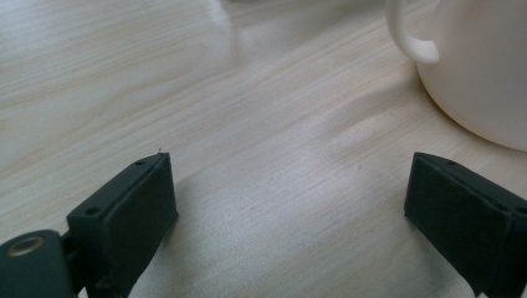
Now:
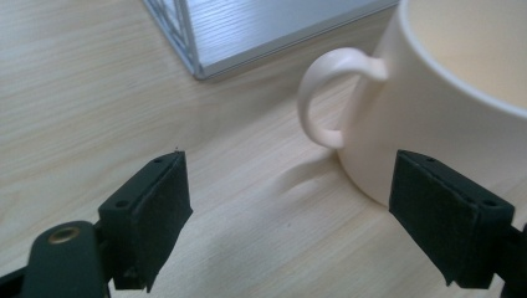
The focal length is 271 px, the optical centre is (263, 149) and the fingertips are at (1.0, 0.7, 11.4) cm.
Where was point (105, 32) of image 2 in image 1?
out of view
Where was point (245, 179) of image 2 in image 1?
[296, 110]
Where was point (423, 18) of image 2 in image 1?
out of view
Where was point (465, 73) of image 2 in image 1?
out of view
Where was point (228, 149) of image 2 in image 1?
[271, 75]
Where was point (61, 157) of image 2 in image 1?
[59, 82]
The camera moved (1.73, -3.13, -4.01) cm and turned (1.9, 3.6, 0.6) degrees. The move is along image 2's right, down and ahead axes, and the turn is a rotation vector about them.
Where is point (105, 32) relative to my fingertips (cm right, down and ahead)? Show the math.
Match in image 1: out of view, so can't triangulate
Depth by eye ≈ 21.7 cm
Right of the camera ≈ -12.9 cm
Down from the camera ≈ -9.4 cm
From the fingertips = (right, down, depth) - fingertips = (-12.9, -9.4, 21.7) - (1.0, 0.7, 11.4) = (-13.9, -10.1, 10.3) cm
Between the fingers? no
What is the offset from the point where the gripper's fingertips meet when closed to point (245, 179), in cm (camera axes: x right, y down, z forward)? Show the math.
Match in image 1: (296, 110)
Lens distortion: small
Without the rotation = (296, 110) rotated by (-1.9, -3.6, -0.6) degrees = (278, 119)
Parallax in y = 119 - 179 = -60 px
Pixels from centre = 119 - 149 = -30 px
Depth = (focal length * move down - pixels from centre * move ahead) / parallax = (271 * (-3.13) - (-30) * (-4.01)) / (-60) = (-848.23 - 120.3) / (-60) = -968.53 / (-60) = 16.1 cm
Right of the camera = (x - centre x) * depth / focal length = (245 - 263) * 16.1 / 271 = -1.1 cm
Down from the camera = (y - centre y) * depth / focal length = (179 - 149) * 16.1 / 271 = 1.8 cm
From the fingertips = (right, down, depth) - fingertips = (-1.1, 1.8, 16.1) - (1.0, 0.7, 11.4) = (-2.1, 1.1, 4.7) cm
Between the fingers? no
